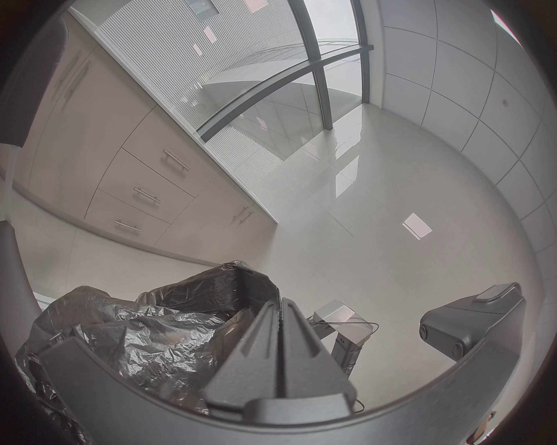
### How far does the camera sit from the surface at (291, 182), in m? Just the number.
1.559

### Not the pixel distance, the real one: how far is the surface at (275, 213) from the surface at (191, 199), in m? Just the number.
0.869

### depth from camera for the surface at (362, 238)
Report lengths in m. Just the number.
1.111

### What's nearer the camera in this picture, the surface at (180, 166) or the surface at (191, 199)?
surface at (180, 166)

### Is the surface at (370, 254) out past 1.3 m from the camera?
No

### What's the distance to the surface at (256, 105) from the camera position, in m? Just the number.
1.045

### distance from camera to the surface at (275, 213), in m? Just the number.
1.498

